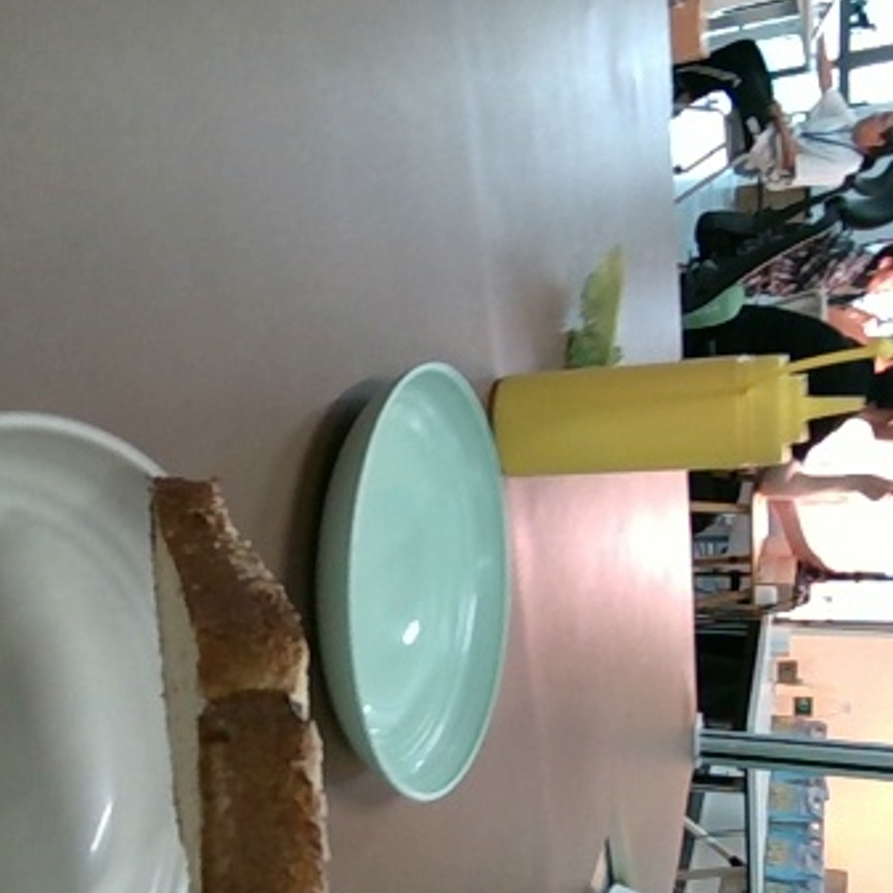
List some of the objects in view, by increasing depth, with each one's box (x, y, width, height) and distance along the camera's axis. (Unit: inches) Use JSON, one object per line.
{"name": "light green bowl", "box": [315, 363, 194, 437], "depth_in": 20.3}
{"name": "yellow squeeze bottle", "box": [493, 347, 384, 130], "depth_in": 22.3}

